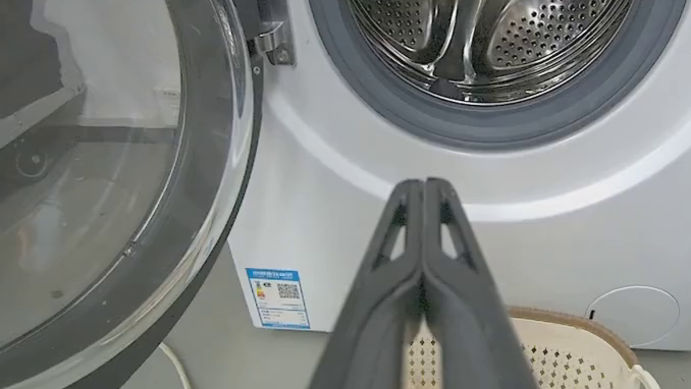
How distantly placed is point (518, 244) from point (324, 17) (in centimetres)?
31.8

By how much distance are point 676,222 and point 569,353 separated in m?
0.185

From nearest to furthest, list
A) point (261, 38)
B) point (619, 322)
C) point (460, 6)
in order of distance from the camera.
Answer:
1. point (261, 38)
2. point (619, 322)
3. point (460, 6)

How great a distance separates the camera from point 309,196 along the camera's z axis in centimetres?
57.1

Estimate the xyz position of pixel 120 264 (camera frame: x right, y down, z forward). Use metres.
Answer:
(-0.156, 0.049, 0.386)

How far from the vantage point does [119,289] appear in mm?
368

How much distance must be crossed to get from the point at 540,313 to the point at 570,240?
86mm

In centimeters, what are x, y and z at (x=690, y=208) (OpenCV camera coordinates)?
(35.6, 1.7, 46.5)

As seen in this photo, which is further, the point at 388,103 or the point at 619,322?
the point at 619,322

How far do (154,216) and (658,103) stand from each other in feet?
1.482

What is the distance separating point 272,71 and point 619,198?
1.240ft

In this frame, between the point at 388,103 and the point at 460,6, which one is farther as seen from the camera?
the point at 460,6

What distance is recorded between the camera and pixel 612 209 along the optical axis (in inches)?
19.26

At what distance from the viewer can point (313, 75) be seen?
1.669 ft

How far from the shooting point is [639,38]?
0.406 meters

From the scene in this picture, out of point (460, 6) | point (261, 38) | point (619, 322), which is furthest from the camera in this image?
point (460, 6)

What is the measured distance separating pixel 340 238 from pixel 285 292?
0.411 feet

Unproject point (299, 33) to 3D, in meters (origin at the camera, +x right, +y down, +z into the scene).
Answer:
(-0.044, -0.155, 0.487)

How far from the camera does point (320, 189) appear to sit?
0.563 m

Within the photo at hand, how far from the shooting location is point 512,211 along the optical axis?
0.529m

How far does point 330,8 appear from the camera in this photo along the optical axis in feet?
1.524

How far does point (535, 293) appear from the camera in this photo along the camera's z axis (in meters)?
0.580
